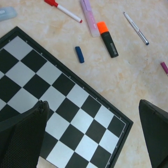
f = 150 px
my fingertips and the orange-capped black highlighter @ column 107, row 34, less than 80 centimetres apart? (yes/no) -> Yes
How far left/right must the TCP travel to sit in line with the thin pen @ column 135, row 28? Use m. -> My estimate is 0.134 metres to the right.
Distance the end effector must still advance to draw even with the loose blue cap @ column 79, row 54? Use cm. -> 20.9 centimetres in the pointing direction.
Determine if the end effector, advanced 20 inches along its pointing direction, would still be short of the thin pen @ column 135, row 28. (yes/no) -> No
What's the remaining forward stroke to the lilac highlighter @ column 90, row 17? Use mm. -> Approximately 321 millimetres.
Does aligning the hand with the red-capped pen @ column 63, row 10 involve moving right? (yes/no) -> No
